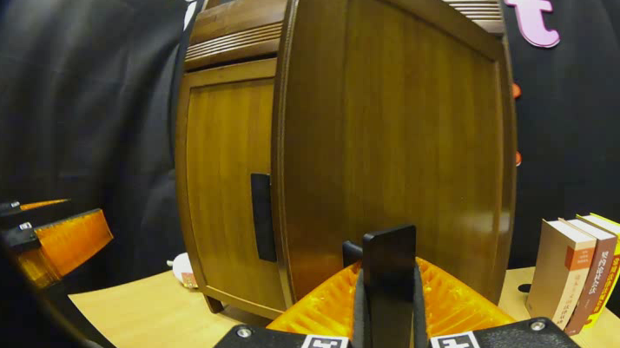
Q1. Tell me if point (182, 38) is farther away than point (290, 138). Format: JSON
A1. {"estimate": true}

Q2. please estimate depth for point (333, 135)
[inches] Format: JSON
A2. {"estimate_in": 7}

Q3. How far are point (304, 10) and point (259, 97) from each other in inches? Format: JSON
A3. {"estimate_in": 11}

Q4. distance camera point (280, 221)
[inches] Format: JSON
A4. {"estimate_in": 6}

Q5. What depth would a depth sensor at the camera report for point (259, 97) in inches? Format: JSON
A5. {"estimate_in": 16}

Q6. In this picture, how far from the camera is point (304, 10) in inches? Format: JSON
A6. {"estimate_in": 6}

